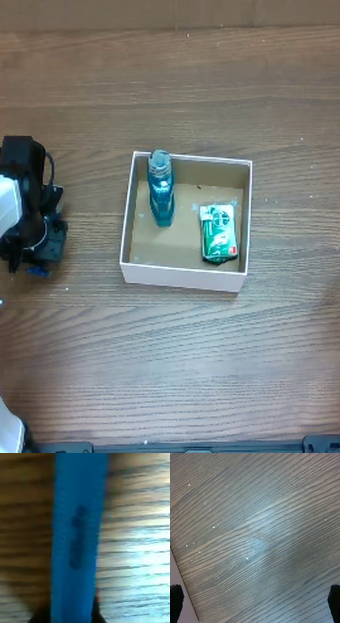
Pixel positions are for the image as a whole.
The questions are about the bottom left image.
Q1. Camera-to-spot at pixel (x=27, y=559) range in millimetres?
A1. Somewhere near 88 mm.

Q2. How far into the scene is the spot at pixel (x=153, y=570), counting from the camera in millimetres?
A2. Roughly 90 mm from the viewpoint.

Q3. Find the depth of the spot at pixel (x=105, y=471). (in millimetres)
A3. About 73 mm from the camera.

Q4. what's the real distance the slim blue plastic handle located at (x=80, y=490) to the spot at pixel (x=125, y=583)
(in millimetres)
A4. Estimated: 36 mm.

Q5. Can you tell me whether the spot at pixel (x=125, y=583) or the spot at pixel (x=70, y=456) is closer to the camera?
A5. Pretty sure it's the spot at pixel (x=70, y=456).

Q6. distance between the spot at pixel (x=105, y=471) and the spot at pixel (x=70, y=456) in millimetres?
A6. Just about 10 mm.

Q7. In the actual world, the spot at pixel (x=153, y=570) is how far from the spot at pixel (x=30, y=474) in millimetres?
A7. Estimated: 45 mm.

